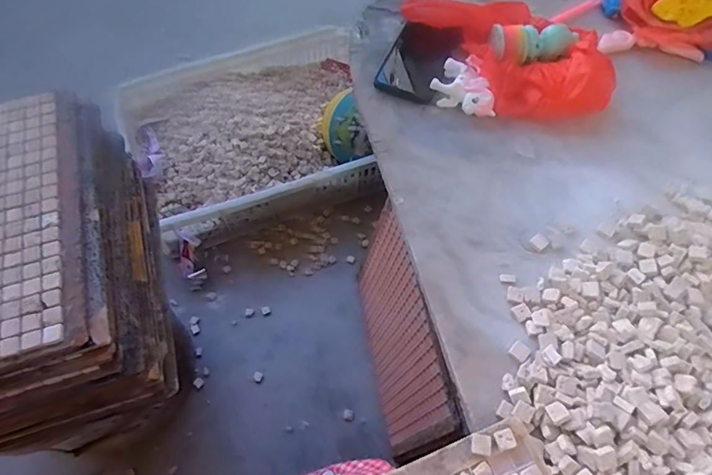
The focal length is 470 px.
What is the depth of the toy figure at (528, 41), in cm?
62.5
